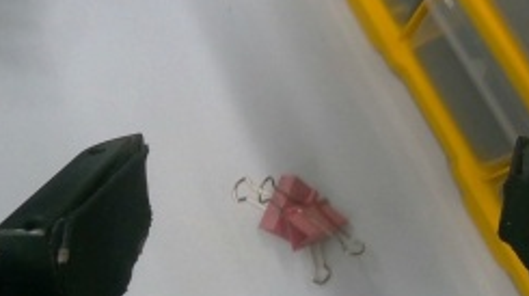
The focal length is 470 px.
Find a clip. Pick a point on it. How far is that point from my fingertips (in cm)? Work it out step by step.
Where the fingertips would meet: pixel (315, 165), depth: about 11.2 cm
Clip: pixel (301, 217), depth: about 31.8 cm
Forward = object depth - fingertip depth = 31.8 - 11.2 = 20.6 cm
Right of the fingertips: about 0.7 cm
Down from the fingertips: about 4.7 cm
Straight-line distance = sqrt(forward^2 + right^2 + down^2) = sqrt(20.6^2 + 0.7^2 + 4.7^2) = 21.1 cm
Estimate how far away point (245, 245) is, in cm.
33.2
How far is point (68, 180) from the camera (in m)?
0.075
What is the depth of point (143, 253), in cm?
32.5
